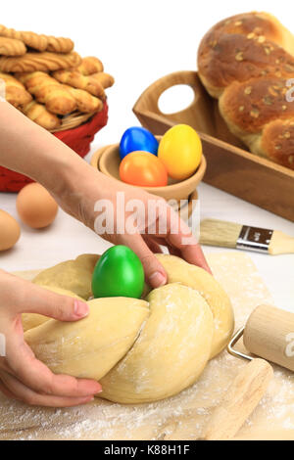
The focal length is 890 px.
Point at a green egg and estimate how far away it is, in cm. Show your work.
Position in the image: (119, 274)
Opposite edges: (96, 298), (135, 254)
Apparent size = √((135 - 96)² + (298 - 254)²) = 59 px
Physical size ≈ 5.0 cm
Distance from the camera = focal length × physical size / apparent size = 890 × 5.0 / 59 = 75.4 cm
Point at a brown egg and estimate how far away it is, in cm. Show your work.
Position in the image: (36, 206)
Opposite edges: (25, 186), (46, 226)
Apparent size = √((46 - 25)² + (226 - 186)²) = 45 px
Physical size ≈ 4.9 cm
Distance from the camera = focal length × physical size / apparent size = 890 × 4.9 / 45 = 96.9 cm
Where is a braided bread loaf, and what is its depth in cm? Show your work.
Position in the image: (134, 331)
Opposite edges: (24, 337), (232, 327)
Apparent size = √((232 - 24)² + (337 - 327)²) = 208 px
Physical size ≈ 17.5 cm
Distance from the camera = focal length × physical size / apparent size = 890 × 17.5 / 208 = 74.9 cm
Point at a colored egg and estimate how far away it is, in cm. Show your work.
Position in the image: (180, 151)
Opposite edges: (180, 124), (180, 179)
Apparent size = 179 - 124 = 55 px
Physical size ≈ 5.9 cm
Distance from the camera = focal length × physical size / apparent size = 890 × 5.9 / 55 = 95.5 cm
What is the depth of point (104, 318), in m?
0.744
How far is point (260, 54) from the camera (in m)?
1.075
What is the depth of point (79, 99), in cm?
99.7
